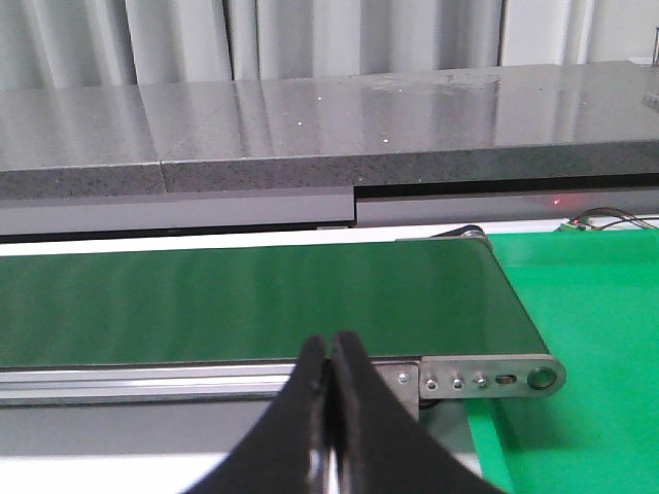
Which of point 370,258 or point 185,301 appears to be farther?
point 370,258

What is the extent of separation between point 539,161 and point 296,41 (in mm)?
739

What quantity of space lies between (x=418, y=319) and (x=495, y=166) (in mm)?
314

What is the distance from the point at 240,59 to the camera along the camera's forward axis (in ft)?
3.722

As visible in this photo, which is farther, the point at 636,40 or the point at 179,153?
the point at 636,40

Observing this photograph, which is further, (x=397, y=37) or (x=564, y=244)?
(x=397, y=37)

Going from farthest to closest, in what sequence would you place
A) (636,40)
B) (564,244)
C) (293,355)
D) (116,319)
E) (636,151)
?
(636,40) > (636,151) > (564,244) > (116,319) > (293,355)

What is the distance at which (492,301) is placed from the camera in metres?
0.344

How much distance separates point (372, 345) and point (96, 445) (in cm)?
20.0

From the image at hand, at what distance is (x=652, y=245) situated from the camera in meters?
0.500

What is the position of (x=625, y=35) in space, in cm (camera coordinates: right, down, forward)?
(64.4, -43.0, 110.0)

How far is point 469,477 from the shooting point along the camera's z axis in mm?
63

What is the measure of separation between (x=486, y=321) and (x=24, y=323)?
309 millimetres

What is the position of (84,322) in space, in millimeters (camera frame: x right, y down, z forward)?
(-164, 60, 347)

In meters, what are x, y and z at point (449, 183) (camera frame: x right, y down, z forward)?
(0.149, -0.062, 0.615)

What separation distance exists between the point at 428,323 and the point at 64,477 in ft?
0.816

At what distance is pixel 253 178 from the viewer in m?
0.594

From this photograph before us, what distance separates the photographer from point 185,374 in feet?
0.995

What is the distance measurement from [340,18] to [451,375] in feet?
3.228

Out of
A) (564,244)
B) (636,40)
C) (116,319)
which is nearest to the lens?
(116,319)

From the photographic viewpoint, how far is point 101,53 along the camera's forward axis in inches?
45.52

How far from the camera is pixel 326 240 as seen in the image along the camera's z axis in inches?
23.78

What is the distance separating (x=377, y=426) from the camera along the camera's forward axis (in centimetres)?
7.6
